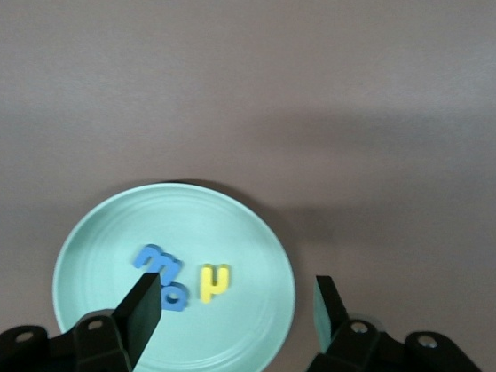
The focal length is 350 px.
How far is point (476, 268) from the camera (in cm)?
32.1
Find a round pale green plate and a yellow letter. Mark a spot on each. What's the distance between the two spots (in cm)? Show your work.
Round pale green plate: at (225, 337), depth ~ 31.3 cm
Yellow letter: at (209, 287), depth ~ 29.9 cm
Gap in the image plane ~ 5.3 cm
Depth gap = 31.3 - 29.9 = 1.4 cm
Straight-line distance = sqrt(gap in the image plane**2 + depth gap**2) = sqrt(5.3**2 + 1.4**2) = 5.5 cm
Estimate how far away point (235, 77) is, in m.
0.284
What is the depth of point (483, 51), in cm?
28.8
